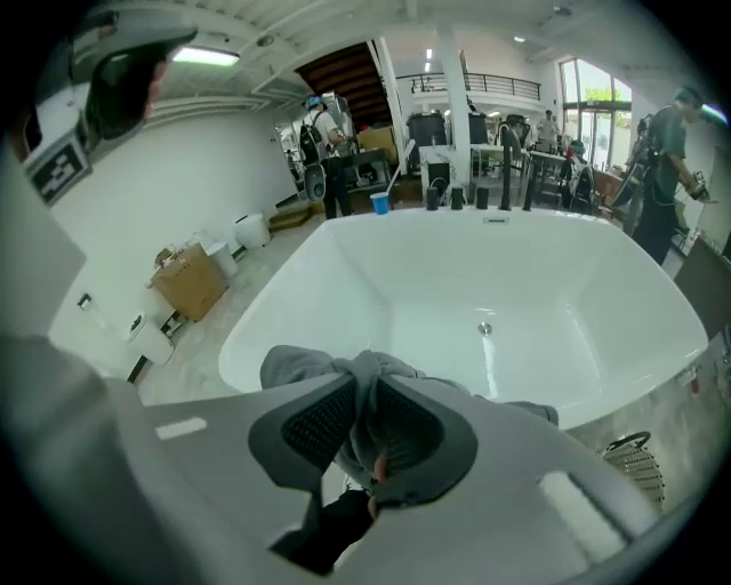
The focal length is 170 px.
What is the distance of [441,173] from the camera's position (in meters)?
1.788

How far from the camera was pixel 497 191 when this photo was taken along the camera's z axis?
7.300 feet

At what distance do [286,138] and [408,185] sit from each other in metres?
3.345

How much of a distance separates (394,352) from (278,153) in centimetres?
454.5

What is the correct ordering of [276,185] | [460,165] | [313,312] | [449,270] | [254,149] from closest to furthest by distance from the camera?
1. [313,312]
2. [449,270]
3. [460,165]
4. [254,149]
5. [276,185]

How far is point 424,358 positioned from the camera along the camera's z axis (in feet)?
2.207

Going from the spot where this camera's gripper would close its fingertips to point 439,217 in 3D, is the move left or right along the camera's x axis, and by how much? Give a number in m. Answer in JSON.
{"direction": "right", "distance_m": 0.273}

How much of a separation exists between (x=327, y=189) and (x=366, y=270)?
1.725m

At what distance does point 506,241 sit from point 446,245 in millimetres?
254

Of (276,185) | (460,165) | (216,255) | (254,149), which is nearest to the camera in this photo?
(216,255)

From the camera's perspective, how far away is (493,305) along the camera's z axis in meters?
0.714

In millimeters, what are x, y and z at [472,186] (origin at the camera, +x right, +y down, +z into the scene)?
(1456, -1438, 1998)

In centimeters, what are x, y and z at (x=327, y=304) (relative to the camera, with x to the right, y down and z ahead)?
(-15.1, 5.7, 61.0)

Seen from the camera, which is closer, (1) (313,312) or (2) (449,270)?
(1) (313,312)

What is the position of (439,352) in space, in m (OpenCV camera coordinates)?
(0.298, 0.271, 0.674)

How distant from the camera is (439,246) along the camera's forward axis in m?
0.651

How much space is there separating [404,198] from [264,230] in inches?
89.82

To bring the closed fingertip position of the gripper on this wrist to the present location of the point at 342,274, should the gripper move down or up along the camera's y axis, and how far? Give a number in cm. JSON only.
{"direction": "up", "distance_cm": 11.2}

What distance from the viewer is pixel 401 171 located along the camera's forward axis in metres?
2.445

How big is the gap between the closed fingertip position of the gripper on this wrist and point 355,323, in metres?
0.621

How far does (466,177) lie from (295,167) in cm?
383.5

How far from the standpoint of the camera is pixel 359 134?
6.385 feet

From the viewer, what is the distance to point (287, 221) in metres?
2.851

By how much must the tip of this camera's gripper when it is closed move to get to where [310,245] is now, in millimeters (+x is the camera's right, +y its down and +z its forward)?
(-215, -218, 513)

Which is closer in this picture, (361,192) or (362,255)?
(362,255)

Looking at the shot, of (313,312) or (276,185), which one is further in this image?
(276,185)

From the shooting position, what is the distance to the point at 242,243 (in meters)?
2.457
